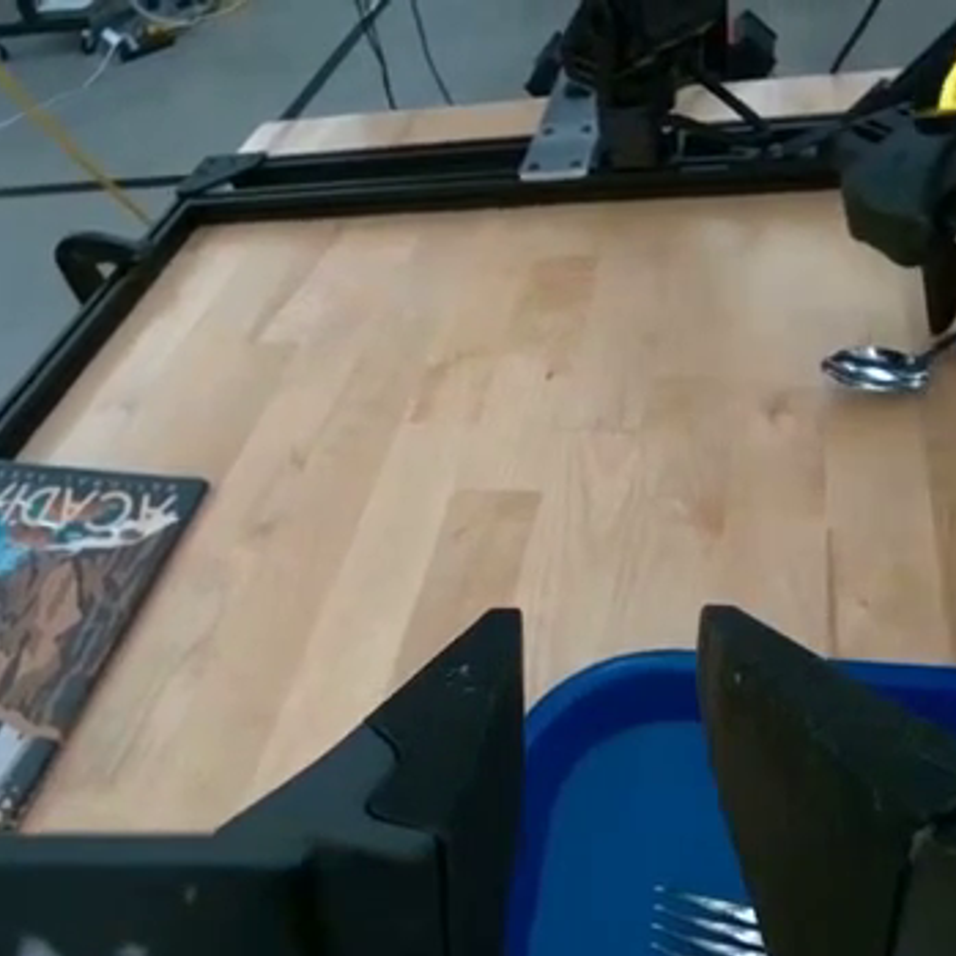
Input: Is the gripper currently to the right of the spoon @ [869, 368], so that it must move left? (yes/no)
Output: No.
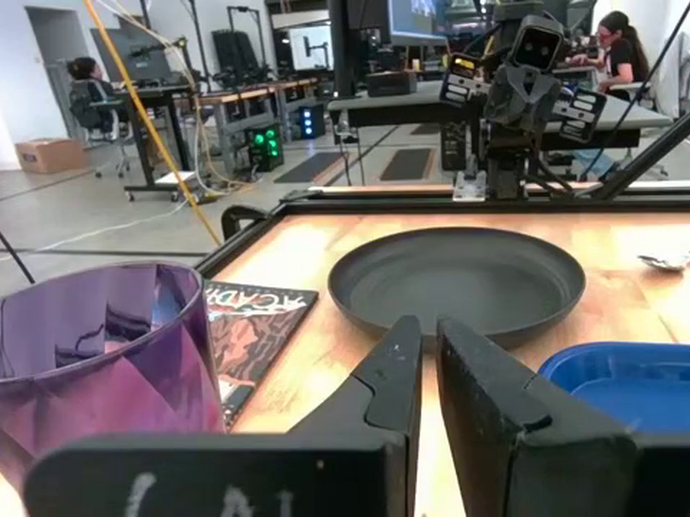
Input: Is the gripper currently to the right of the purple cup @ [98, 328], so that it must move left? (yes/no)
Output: Yes.
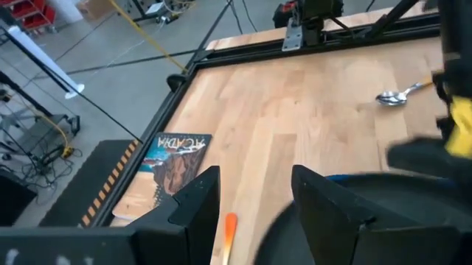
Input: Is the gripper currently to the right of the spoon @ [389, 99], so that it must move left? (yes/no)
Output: No.
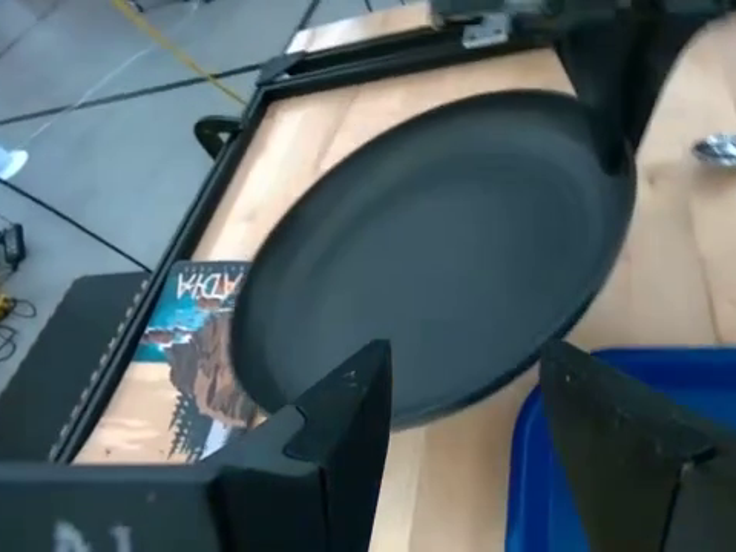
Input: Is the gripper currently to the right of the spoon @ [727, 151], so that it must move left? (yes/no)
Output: No.
